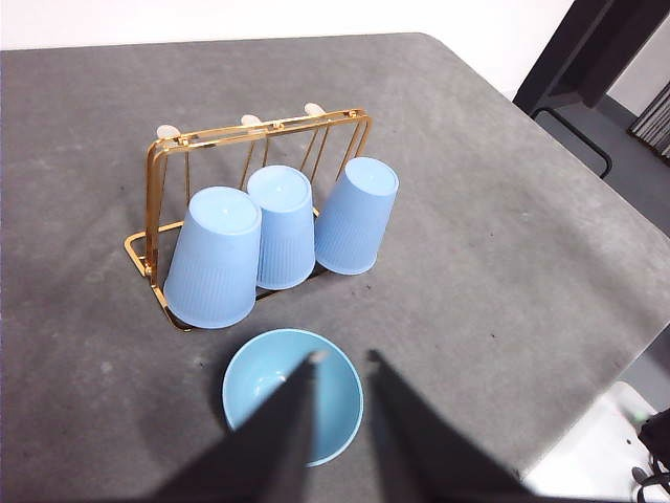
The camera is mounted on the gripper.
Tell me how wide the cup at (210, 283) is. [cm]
6.8 cm

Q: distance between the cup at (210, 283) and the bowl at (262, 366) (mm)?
97 mm

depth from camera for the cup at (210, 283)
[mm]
390 mm

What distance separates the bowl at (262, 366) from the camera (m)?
0.436 m

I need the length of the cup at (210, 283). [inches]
4.9 in

